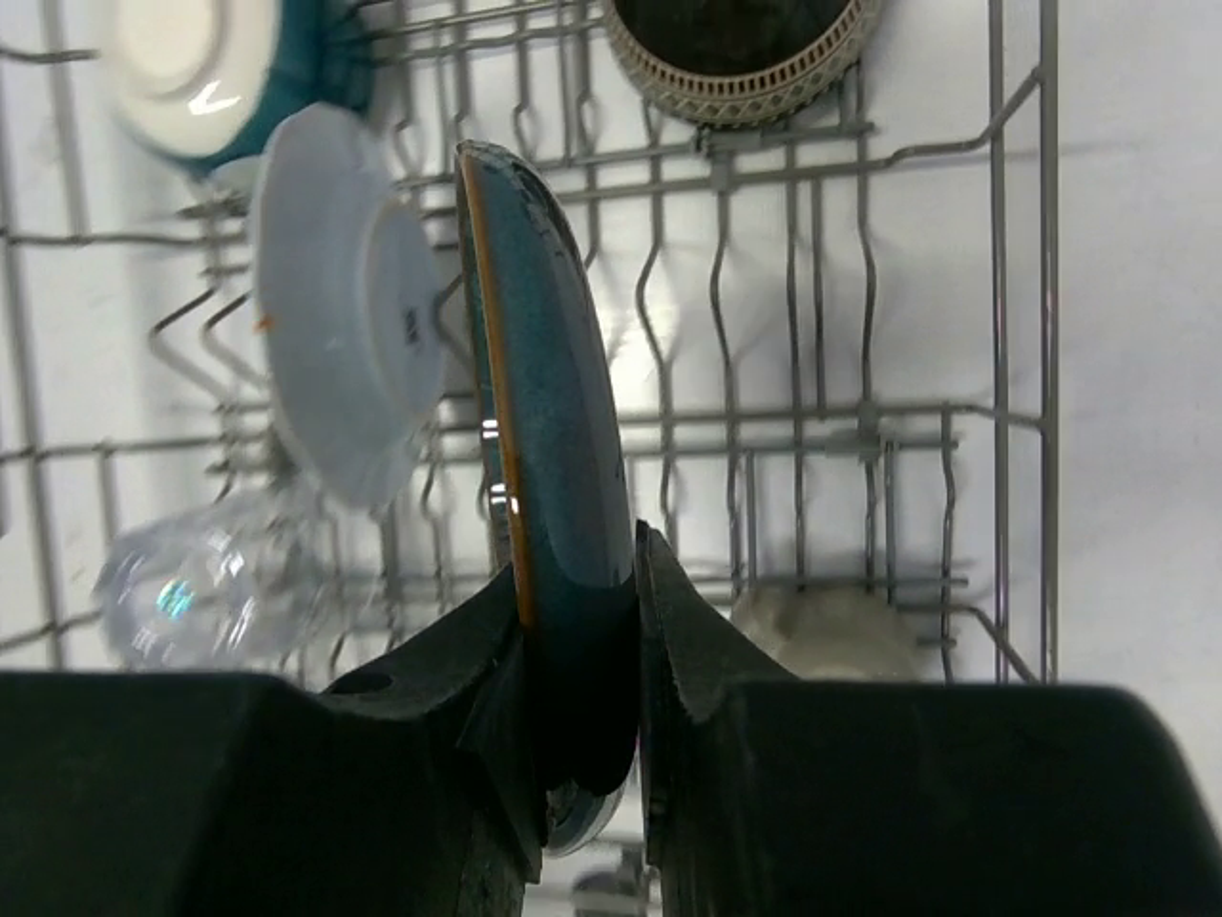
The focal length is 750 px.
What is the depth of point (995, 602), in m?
0.315
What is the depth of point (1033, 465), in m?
0.306
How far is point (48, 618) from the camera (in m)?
0.434
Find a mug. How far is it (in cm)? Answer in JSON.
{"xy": [210, 75], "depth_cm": 29.6}
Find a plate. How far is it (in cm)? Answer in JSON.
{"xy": [346, 268], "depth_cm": 24.0}
